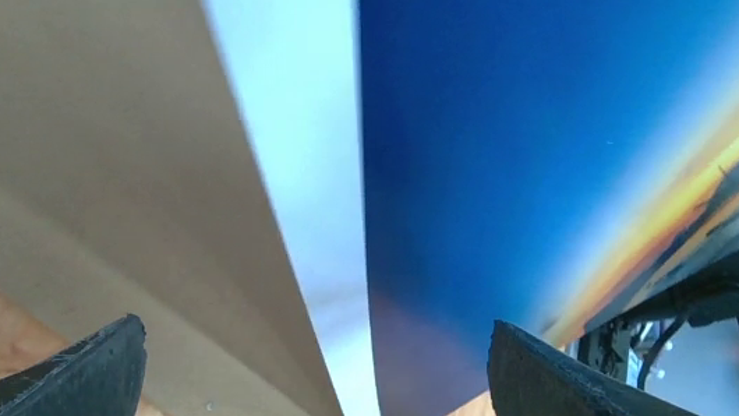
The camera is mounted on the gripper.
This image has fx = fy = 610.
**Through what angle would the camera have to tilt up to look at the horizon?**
Around 41°.

